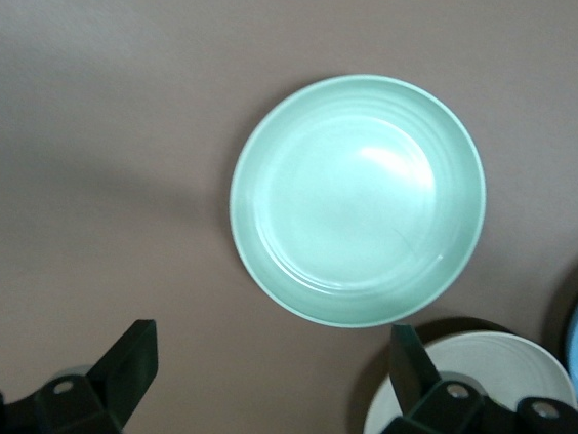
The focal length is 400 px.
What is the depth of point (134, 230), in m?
0.321
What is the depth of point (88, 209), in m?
0.315
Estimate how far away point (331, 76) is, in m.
0.311
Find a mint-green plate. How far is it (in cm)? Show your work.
Position in the image: (359, 190)
Opposite edges: (266, 292), (448, 110)
Apparent size = sqrt((448 - 266)**2 + (292 - 110)**2) = 257 px
Physical size ~ 19.7 cm
Distance = focal length * physical size / apparent size = 400 * 19.7 / 257 = 30.7 cm
